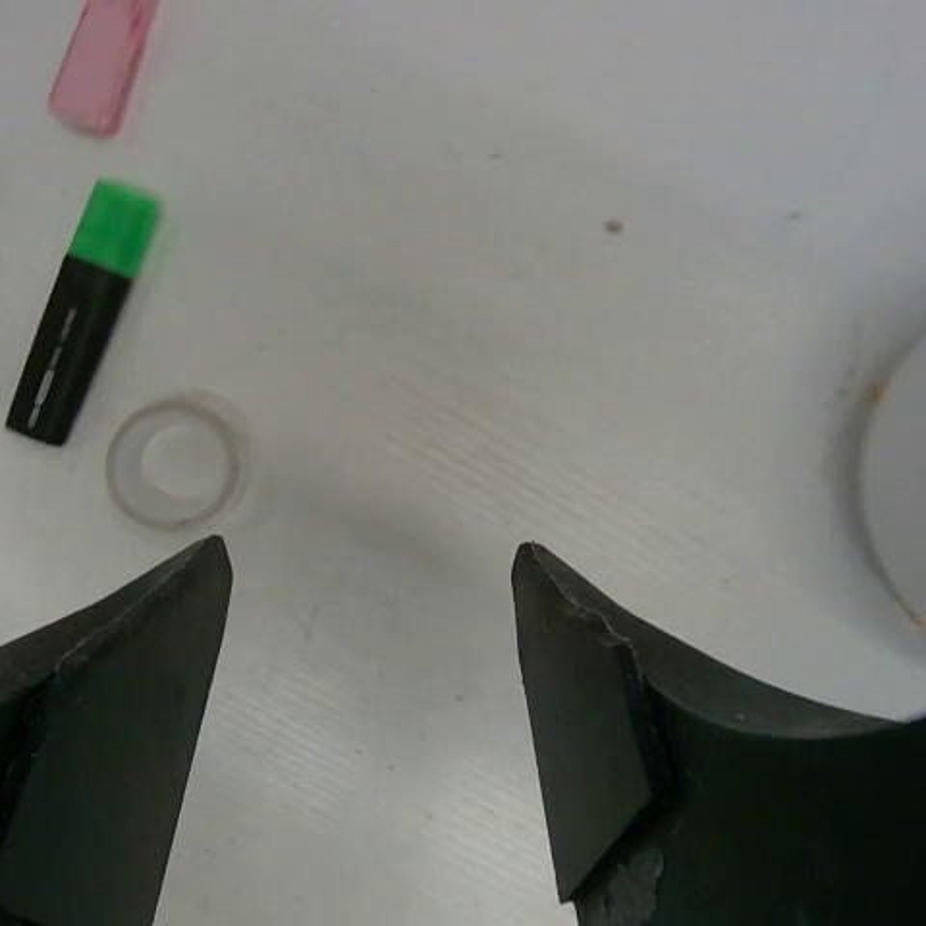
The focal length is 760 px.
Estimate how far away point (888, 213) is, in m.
0.301
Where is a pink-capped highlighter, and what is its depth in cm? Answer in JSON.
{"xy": [99, 68], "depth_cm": 29.7}
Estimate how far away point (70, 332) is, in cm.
29.0
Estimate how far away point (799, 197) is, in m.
0.302
